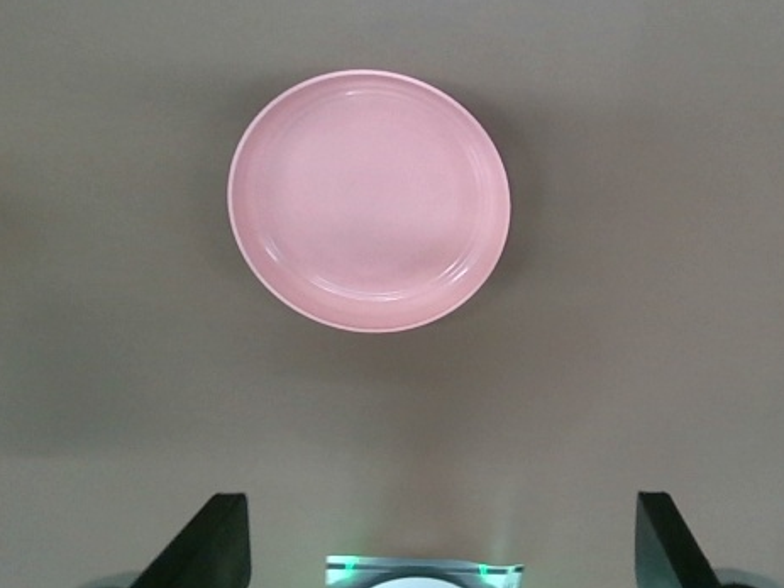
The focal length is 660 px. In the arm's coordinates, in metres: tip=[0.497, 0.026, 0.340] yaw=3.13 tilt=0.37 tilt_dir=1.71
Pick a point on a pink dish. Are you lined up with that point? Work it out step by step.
Pink dish: at (369, 199)
Where the gripper would land: (440, 138)
Error right in the image ≈ -0.054 m
Error up in the image ≈ -0.044 m
Image right, in the arm's axes = (cos(yaw), sin(yaw)) = (cos(3.13), sin(3.13)) = (-1.000, 0.012)
Image up, in the arm's axes = (-sin(yaw), cos(yaw)) = (-0.012, -1.000)
Move = error right * image right + error up * image up = -0.054 * (-1.000, 0.012) + (-0.044) * (-0.012, -1.000) = (0.055, 0.043) m
Goal = tip + move = (0.497, 0.026) + (0.055, 0.043) = (0.552, 0.069) m
Length of the move = sqrt(0.055^2 + 0.043^2) = 0.070 m
Lined up (within 0.02 m)? 0.070 >= 0.02, so no
